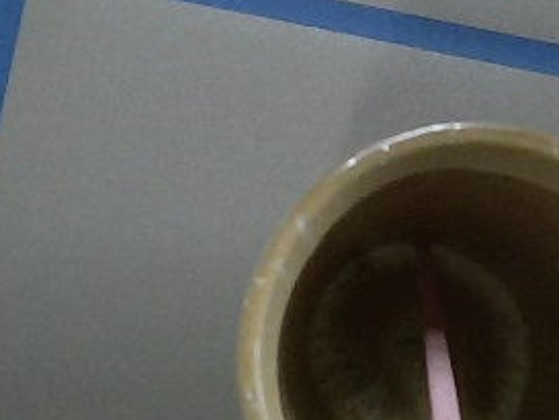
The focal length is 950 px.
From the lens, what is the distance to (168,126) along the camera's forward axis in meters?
0.296

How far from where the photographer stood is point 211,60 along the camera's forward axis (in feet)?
0.975

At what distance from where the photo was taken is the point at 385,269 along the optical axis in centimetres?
27.4

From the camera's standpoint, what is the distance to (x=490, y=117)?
28.9cm

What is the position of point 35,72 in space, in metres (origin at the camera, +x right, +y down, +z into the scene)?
(-0.072, -0.040, 0.300)

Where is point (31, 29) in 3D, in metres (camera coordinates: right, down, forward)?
(-0.073, -0.053, 0.302)

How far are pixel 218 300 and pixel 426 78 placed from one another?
93 mm

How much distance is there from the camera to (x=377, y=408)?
269mm

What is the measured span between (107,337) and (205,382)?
0.032m

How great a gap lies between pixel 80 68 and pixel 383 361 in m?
0.126

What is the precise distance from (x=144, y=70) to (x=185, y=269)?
0.201 ft

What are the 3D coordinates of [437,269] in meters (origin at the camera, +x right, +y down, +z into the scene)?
(0.045, 0.017, 0.271)

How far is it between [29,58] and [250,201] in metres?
0.078

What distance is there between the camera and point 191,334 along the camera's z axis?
287 millimetres

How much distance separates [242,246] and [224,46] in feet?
0.201

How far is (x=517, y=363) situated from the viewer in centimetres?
27.0

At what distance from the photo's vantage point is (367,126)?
291 millimetres

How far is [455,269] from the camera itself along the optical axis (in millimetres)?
274
